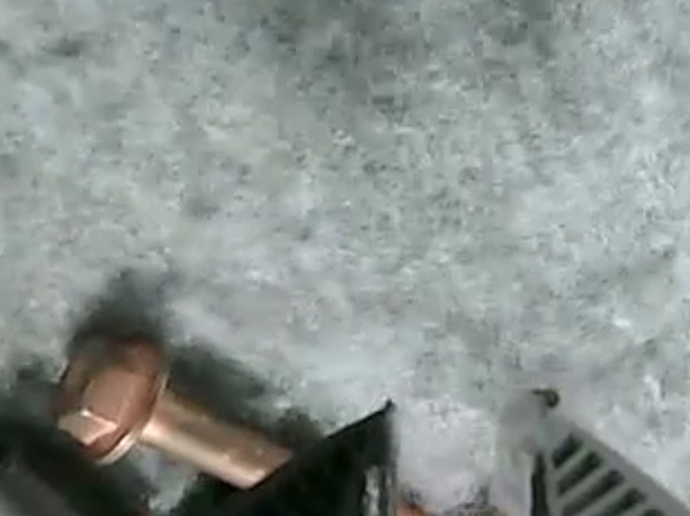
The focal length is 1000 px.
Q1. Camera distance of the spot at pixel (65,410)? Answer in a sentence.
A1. The depth is 152 mm.

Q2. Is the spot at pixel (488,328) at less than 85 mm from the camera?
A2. no

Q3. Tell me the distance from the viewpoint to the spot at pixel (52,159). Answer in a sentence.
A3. That's 147 mm.

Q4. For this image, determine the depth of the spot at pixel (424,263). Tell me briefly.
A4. About 169 mm.

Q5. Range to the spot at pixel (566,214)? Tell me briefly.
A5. 174 mm.

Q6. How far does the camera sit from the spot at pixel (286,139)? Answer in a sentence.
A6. It's 155 mm away.

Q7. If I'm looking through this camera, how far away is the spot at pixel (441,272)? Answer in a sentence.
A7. The spot at pixel (441,272) sits about 171 mm away.

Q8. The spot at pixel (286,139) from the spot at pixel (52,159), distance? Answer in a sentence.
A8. My estimate is 34 mm.

